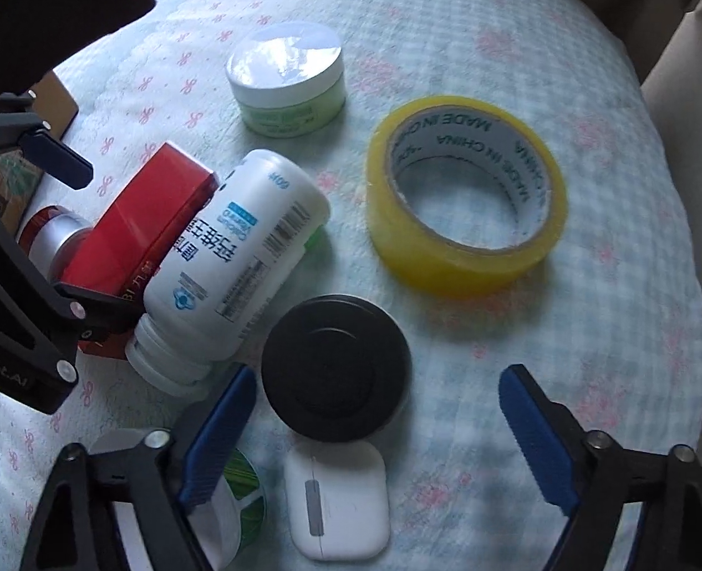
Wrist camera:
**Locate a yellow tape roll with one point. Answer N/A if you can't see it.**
466,193

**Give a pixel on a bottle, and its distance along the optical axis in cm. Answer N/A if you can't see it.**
231,257, 12.9 centimeters

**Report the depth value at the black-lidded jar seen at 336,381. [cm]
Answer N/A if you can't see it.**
12.3 centimeters

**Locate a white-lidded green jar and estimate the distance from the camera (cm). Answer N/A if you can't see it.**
285,75, 16.0 centimeters

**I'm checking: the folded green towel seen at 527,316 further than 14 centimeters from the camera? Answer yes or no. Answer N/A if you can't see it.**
N/A

